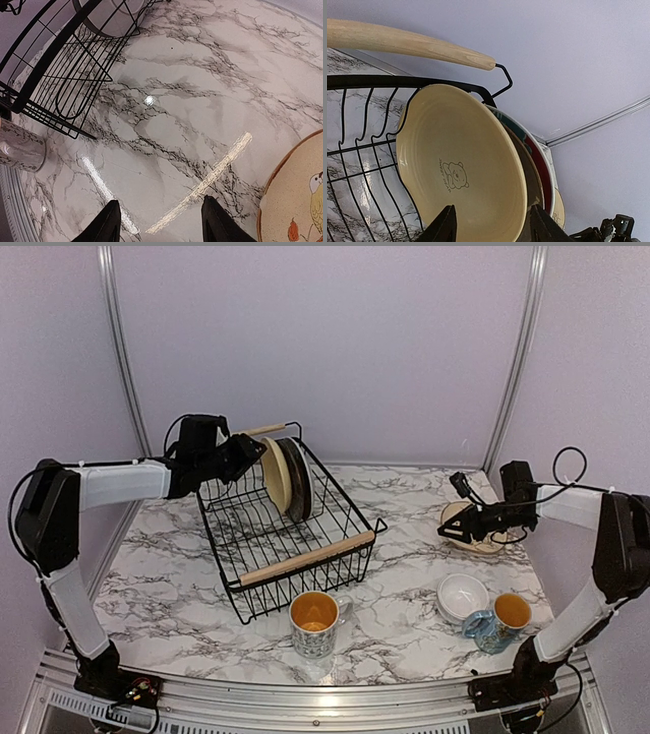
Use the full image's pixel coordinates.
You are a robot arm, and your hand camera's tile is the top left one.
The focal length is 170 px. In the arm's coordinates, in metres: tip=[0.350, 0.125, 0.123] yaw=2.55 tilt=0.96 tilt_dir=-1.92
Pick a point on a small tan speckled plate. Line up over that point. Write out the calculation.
Small tan speckled plate: at (298, 202)
Spot straight below the gripper: (190, 202)
Error right in the image ≈ 0.129 m
Error up in the image ≈ -0.020 m
Image right, in the arm's axes = (cos(yaw), sin(yaw)) = (cos(2.55), sin(2.55)) = (-0.830, 0.558)
Image up, in the arm's axes = (-sin(yaw), cos(yaw)) = (-0.558, -0.830)
Move = error right × image right + error up × image up = 0.129 × (-0.830, 0.558) + (-0.020) × (-0.558, -0.830) = (-0.096, 0.089) m
Target = tip + move = (0.350, 0.125) + (-0.096, 0.089) = (0.254, 0.214) m
Length of the move = √((-0.096)² + 0.089²) = 0.131 m
Lined up already (within 0.02 m)? 0.131 ≥ 0.02, so no
